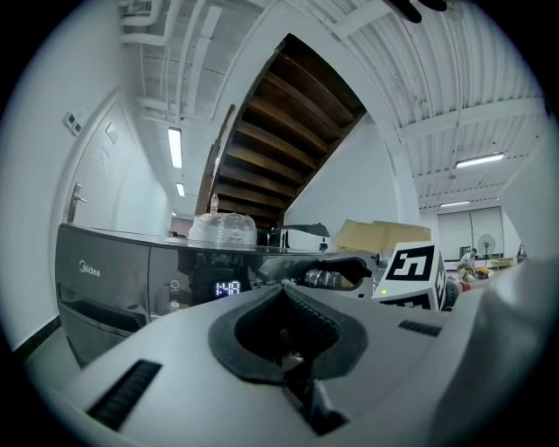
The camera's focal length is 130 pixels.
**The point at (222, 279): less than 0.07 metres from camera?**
no

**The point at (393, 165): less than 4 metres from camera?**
yes

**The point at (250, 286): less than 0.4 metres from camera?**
yes

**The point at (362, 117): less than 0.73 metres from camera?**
no

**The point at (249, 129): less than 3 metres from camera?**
yes

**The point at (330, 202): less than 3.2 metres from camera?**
yes

